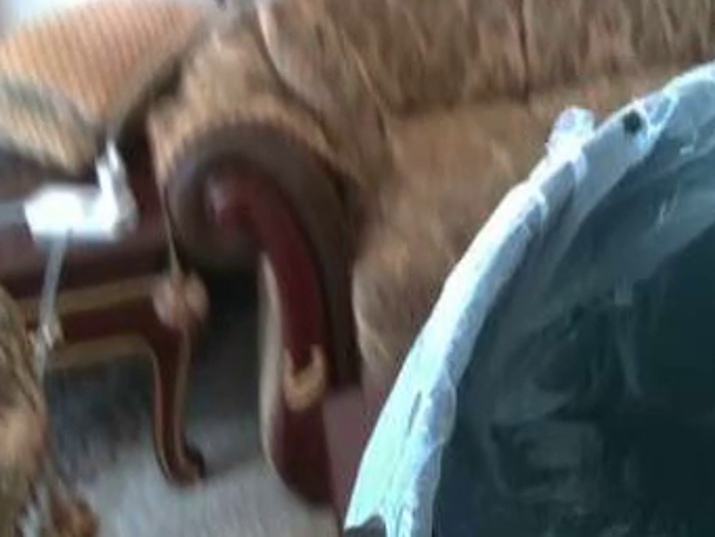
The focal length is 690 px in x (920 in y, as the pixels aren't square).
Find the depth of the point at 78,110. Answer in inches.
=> Estimated at 55.9 inches.
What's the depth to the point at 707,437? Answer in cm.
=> 26.5 centimeters, roughly.
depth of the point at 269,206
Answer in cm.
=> About 119.2 centimeters.
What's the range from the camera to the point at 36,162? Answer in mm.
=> Approximately 1555 millimeters.
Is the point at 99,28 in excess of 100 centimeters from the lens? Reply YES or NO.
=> YES
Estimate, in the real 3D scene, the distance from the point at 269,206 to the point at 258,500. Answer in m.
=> Approximately 0.525 meters.
